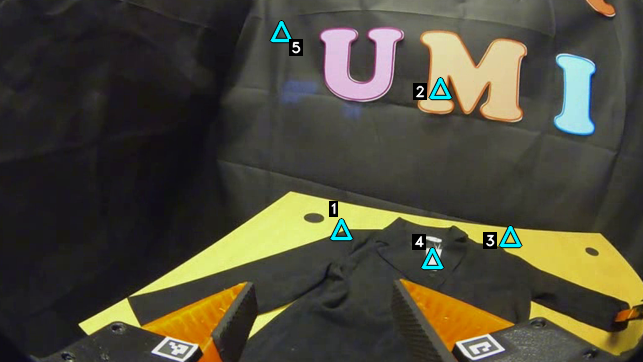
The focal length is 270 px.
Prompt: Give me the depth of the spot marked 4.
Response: around 515 millimetres

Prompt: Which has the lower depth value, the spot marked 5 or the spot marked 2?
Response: the spot marked 2

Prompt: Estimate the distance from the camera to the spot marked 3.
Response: around 593 millimetres

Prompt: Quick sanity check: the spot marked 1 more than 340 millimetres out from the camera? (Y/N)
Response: Y

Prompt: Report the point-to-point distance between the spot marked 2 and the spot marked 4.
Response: around 563 millimetres

